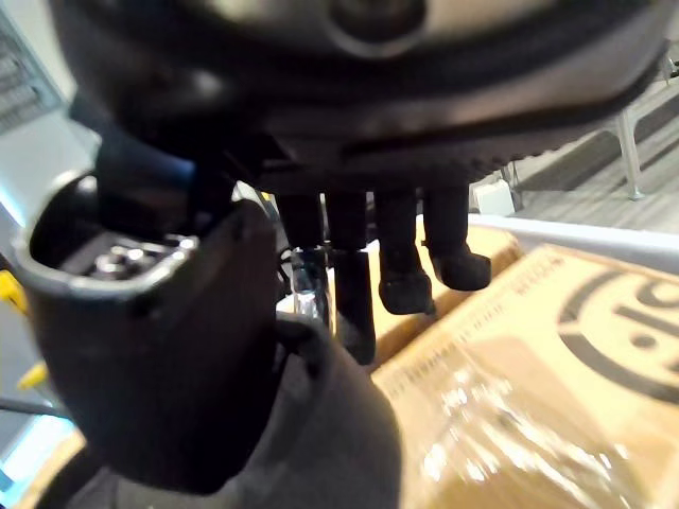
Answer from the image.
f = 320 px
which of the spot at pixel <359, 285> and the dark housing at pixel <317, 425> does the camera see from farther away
The spot at pixel <359, 285>
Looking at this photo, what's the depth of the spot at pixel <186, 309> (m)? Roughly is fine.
About 0.05 m
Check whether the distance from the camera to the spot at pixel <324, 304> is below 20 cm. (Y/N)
Y
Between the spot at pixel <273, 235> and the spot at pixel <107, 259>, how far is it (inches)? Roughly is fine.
About 1 in
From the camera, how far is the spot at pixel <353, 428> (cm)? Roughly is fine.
About 7 cm
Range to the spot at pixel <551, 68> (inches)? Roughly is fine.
About 2 in
